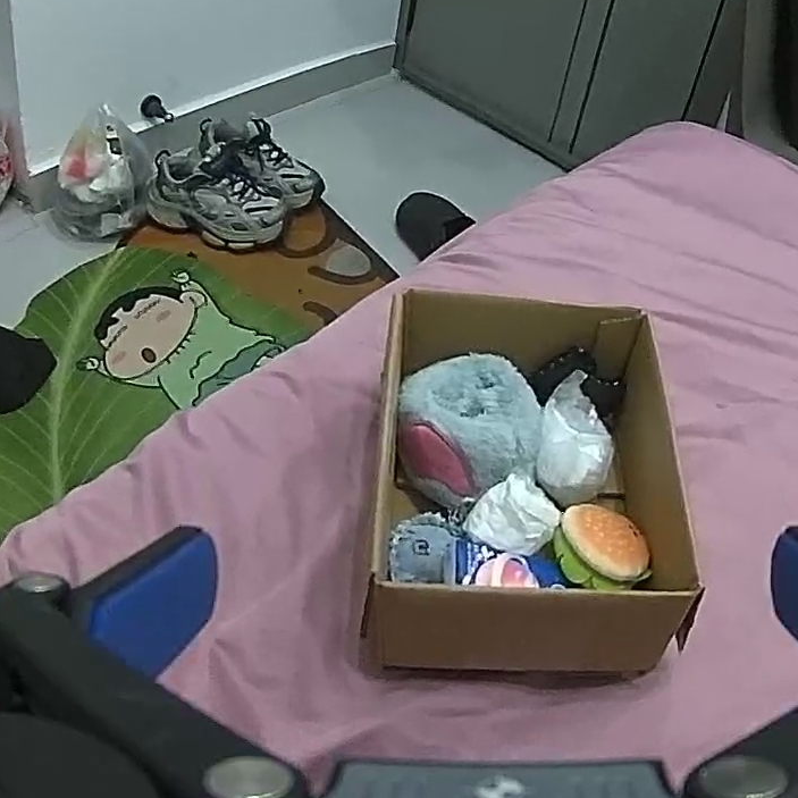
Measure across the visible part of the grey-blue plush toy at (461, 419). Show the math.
True size ≈ 7.9 cm
Edges: (435, 365), (494, 484)
Size in the image = √((494 − 435)² + (484 − 365)²) = 133 px
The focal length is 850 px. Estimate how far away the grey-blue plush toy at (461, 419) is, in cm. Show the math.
Distance from the camera = focal length × true size ÷ size in the image = 850 × 7.9 ÷ 133 = 50.5 cm
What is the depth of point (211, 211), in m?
1.290
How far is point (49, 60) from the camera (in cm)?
118.7
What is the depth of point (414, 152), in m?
1.658
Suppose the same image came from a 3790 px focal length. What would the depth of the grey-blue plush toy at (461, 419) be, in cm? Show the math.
Distance from the camera = focal length × true size ÷ size in the image = 3790 × 7.9 ÷ 133 = 225.1 cm
